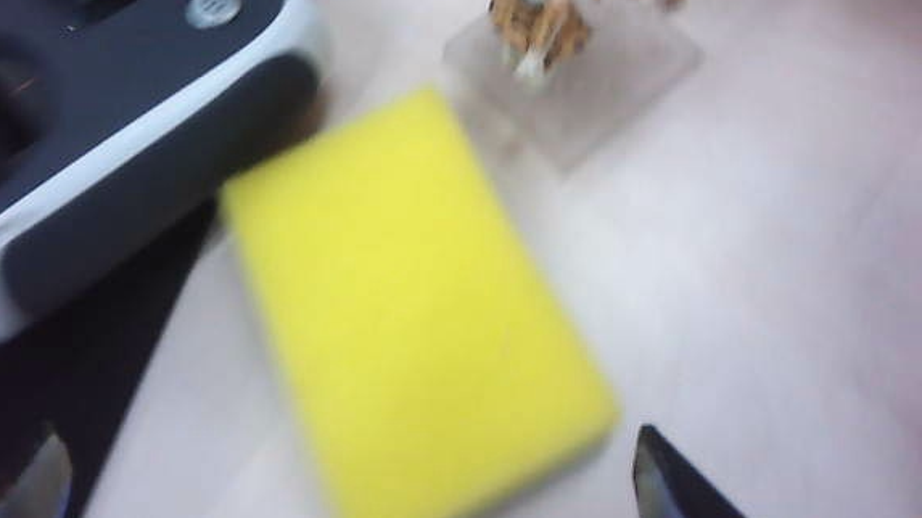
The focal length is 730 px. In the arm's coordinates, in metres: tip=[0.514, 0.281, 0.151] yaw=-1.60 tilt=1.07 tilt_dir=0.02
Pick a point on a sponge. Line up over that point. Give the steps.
Sponge: pixel (444, 380)
Where the gripper would land: (405, 495)
Error right in the image ≈ 0.008 m
Error up in the image ≈ 0.024 m
Image right, in the arm's axes = (cos(yaw), sin(yaw)) = (cos(-1.60), sin(-1.60)) = (-0.029, -1.000)
Image up, in the arm's axes = (-sin(yaw), cos(yaw)) = (1.000, -0.029)
Move = error right × image right + error up × image up = 0.008 × (-0.029, -1.000) + 0.024 × (1.000, -0.029) = (0.024, -0.009) m
New position = tip + move = (0.514, 0.281) + (0.024, -0.009) = (0.538, 0.272) m
Distance to move = √(0.024² + (-0.009)²) = 0.026 m
Lined up to begin with (within 0.02 m)? 0.026 ≥ 0.02, so no
